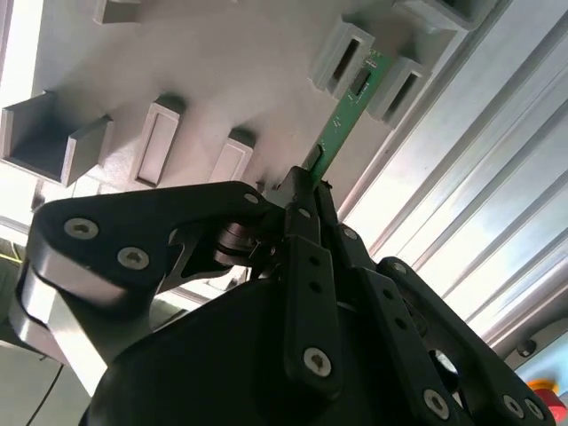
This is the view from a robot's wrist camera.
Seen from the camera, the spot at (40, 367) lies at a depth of 1.122 meters.
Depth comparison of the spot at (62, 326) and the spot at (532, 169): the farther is the spot at (532, 169).
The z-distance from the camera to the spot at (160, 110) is 0.203 meters.
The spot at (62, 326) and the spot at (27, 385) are 1.452 meters apart.
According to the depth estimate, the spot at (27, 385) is 1.150 meters from the camera.
